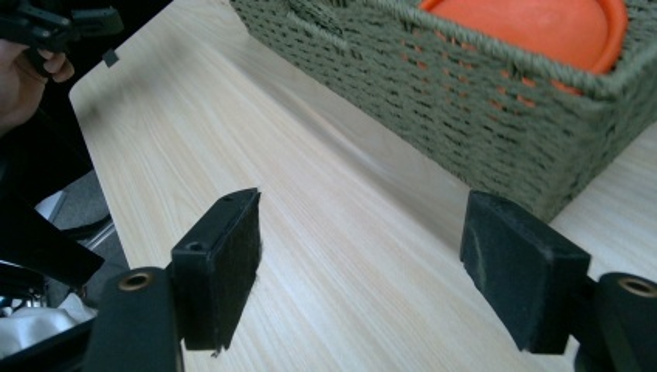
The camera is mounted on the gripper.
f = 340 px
> Identify whichever of the spot at pixel column 326, row 16 and the spot at pixel column 481, row 64 lies farther from the camera.
The spot at pixel column 326, row 16.
> What is the distance between the spot at pixel column 166, row 99 and the spot at pixel column 481, row 64, measured point to point?
38.9 cm.
> Of the spot at pixel column 558, row 219 and the spot at pixel column 166, row 99, which one is farther from the camera?
The spot at pixel column 166, row 99.
> Which of the spot at pixel column 324, row 315 and the spot at pixel column 76, row 186 is at the front, depth-wise?
The spot at pixel column 324, row 315.
> Depth estimate for the spot at pixel column 454, row 135, please.
19.7 cm.
> How far apart, point to point, are the spot at pixel column 558, row 219 and the spot at pixel column 326, row 16?
19.4 cm.
